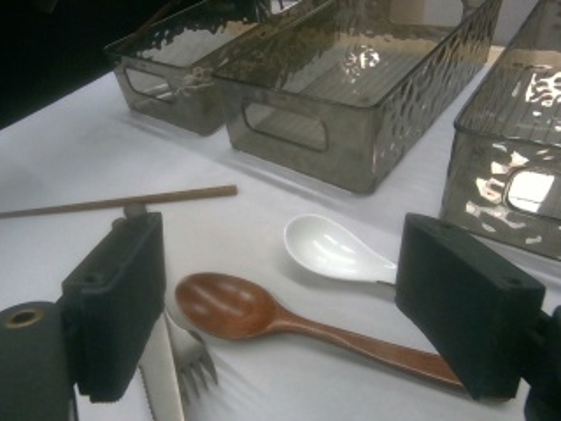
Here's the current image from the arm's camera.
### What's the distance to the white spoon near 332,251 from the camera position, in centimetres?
~25.1 cm

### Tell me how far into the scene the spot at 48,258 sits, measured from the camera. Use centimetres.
~29.4 cm

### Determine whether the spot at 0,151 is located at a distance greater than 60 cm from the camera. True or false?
False

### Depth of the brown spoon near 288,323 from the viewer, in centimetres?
~21.7 cm

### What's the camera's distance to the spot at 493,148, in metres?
~0.213 m

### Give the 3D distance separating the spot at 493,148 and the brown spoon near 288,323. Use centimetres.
~14.6 cm

